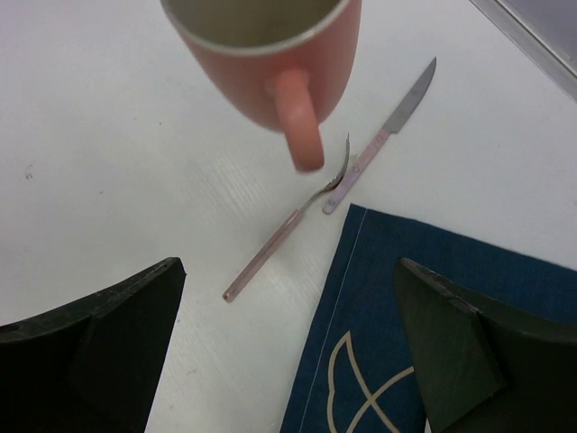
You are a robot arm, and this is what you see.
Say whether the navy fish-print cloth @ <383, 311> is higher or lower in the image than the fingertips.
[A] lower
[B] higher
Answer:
A
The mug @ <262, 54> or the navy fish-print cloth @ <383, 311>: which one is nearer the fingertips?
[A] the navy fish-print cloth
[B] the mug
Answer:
B
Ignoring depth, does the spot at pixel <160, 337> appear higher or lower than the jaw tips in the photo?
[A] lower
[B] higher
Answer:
A
